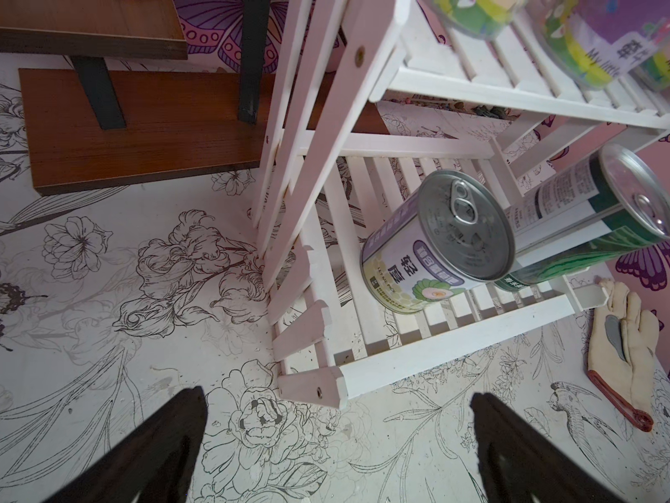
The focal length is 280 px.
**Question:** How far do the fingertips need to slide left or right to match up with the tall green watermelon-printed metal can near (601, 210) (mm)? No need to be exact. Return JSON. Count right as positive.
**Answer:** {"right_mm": 179}

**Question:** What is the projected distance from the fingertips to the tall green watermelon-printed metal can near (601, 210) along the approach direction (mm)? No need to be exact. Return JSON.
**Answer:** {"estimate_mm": 119}

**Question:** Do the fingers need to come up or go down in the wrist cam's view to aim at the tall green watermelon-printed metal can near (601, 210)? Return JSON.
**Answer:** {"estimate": "up"}

